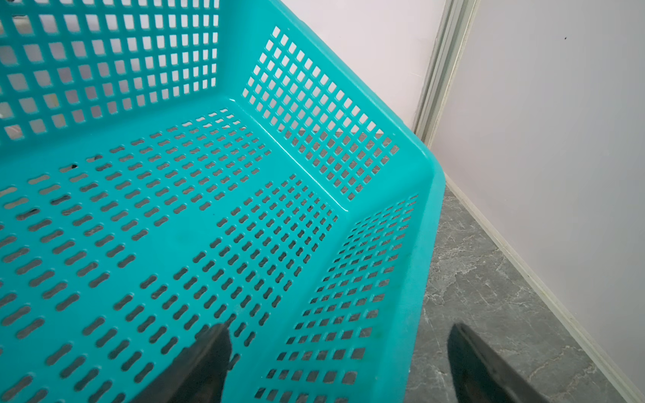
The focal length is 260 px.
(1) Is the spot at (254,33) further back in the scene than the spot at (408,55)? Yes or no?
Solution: No.
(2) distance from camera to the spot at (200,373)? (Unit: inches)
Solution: The camera is 3.1 inches from the spot at (200,373).
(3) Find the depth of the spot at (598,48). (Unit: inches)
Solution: 9.5 inches or so.
